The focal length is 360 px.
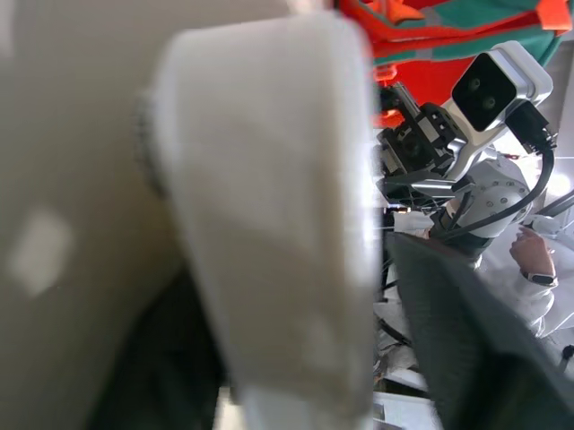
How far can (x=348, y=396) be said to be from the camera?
70 millimetres

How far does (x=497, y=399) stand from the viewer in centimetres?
6.7

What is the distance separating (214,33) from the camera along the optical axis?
64 millimetres

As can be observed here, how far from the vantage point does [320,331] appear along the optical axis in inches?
2.51

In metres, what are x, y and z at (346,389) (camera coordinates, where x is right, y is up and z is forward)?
(0.012, -0.034, 0.069)

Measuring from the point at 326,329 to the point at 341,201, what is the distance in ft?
0.078

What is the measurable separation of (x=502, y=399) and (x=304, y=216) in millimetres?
52

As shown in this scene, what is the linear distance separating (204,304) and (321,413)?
34mm

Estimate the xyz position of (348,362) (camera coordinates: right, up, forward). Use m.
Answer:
(0.012, -0.028, 0.066)

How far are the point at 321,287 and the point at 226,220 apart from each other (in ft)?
0.065

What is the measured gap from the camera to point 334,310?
0.062 m

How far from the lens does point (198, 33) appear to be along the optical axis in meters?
0.065

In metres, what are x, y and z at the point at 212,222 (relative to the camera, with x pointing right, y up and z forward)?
(-0.013, -0.001, 0.061)

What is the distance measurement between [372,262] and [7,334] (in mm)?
63

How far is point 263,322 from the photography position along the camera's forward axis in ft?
0.209

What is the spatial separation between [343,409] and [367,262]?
0.034 m

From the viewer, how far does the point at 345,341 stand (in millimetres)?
64

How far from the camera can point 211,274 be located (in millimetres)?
63
